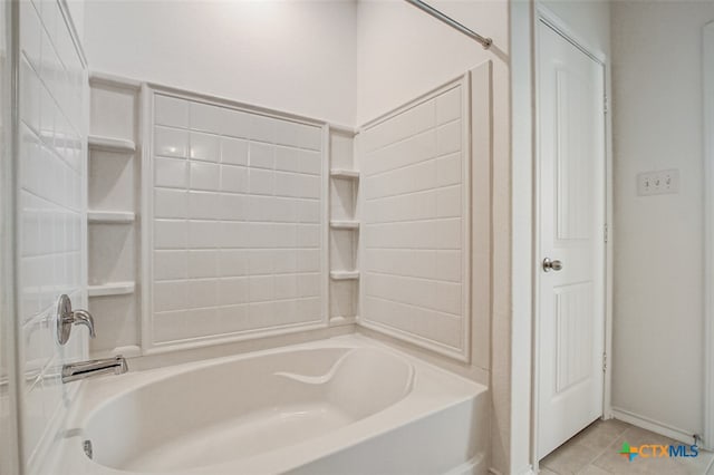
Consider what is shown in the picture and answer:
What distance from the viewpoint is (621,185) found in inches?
74.6

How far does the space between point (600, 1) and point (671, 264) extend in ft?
4.89

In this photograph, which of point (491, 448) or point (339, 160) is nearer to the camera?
point (491, 448)

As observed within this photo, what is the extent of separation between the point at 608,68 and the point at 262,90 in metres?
1.98

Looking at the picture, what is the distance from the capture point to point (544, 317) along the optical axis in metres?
1.52

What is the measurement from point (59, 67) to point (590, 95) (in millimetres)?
2319

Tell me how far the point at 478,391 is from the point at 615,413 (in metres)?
1.20

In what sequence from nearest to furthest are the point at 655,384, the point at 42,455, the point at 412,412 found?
the point at 42,455, the point at 412,412, the point at 655,384

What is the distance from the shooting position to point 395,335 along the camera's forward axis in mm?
1808

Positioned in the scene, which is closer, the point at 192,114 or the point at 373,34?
the point at 192,114

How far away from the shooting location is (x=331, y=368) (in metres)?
1.85

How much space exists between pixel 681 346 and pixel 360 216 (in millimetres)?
1790

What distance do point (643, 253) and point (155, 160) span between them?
2534 mm

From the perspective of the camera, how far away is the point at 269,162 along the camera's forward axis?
1823 mm

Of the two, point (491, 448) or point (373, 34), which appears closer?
point (491, 448)

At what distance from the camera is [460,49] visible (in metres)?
1.50

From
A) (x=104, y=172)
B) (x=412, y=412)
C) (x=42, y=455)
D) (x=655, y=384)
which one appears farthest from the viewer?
(x=655, y=384)

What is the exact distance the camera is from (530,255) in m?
1.39

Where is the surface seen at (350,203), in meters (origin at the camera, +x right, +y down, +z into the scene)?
(-0.04, -0.22, 2.13)

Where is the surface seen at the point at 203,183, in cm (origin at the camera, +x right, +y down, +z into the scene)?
(-76, -27, 164)

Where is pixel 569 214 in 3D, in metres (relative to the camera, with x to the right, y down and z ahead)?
(1.05, -0.11, 1.65)

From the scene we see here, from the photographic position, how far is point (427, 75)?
1.66 m

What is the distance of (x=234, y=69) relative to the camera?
176cm
